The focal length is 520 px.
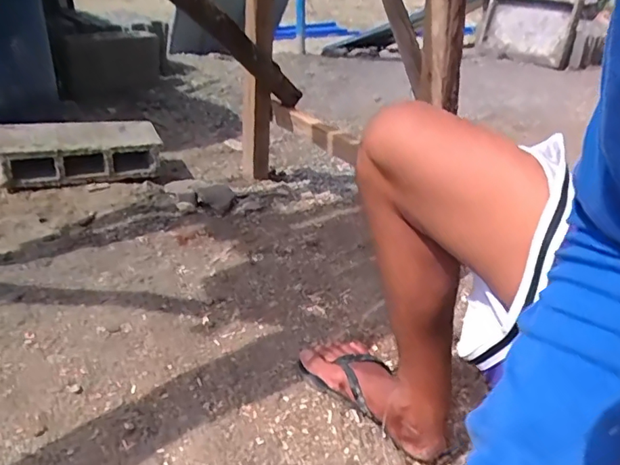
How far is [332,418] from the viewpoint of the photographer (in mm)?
777

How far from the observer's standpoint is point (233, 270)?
41.76 inches

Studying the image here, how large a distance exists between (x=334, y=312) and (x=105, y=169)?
720 mm

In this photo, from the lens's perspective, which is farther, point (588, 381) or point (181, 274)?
point (181, 274)

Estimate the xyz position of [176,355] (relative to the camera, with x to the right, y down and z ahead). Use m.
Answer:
(-0.216, 0.199, 0.831)

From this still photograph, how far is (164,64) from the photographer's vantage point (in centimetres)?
263.5

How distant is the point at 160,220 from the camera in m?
1.17

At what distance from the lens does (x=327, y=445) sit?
0.73 m

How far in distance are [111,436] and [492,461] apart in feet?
1.81

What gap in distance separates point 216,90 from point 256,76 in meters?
1.00

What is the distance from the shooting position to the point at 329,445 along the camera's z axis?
2.394ft

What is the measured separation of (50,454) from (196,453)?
184 millimetres

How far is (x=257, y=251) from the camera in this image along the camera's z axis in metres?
1.14

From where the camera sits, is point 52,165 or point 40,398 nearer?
point 40,398

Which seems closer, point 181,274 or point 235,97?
point 181,274

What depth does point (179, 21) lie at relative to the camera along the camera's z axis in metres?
2.64

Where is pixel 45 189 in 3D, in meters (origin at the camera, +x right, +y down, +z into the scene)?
(-0.637, -0.103, 1.239)

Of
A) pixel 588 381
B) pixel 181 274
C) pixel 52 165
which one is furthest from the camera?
pixel 52 165

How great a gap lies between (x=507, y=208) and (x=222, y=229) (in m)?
0.79

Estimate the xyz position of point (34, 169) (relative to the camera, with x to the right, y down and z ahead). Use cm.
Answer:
(-64.8, -14.9, 121.1)

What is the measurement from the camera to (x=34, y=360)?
783 mm

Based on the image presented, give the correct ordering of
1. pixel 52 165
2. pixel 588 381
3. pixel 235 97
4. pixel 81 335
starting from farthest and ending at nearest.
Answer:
1. pixel 235 97
2. pixel 52 165
3. pixel 81 335
4. pixel 588 381

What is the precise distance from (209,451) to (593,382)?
0.52m
